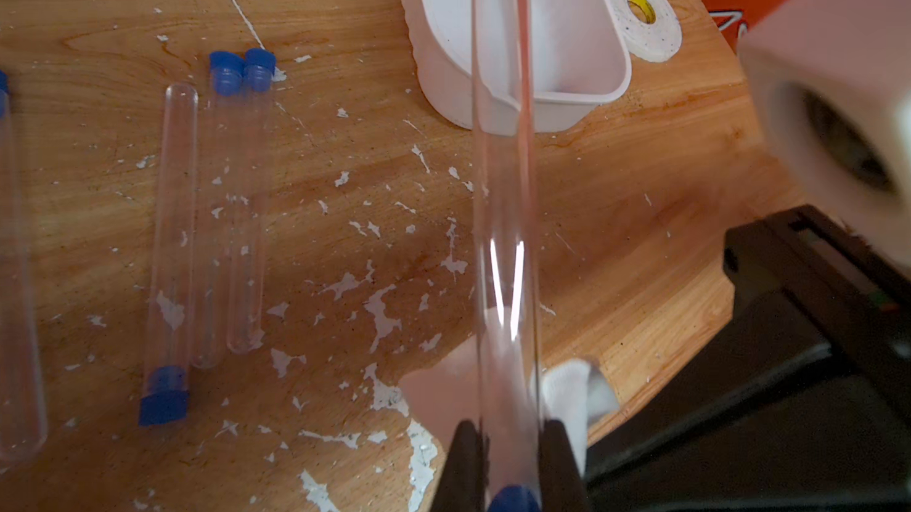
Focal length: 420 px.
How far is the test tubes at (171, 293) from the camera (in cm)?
20.2
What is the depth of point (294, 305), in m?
0.217
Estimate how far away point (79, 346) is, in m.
0.176
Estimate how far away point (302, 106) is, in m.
0.260
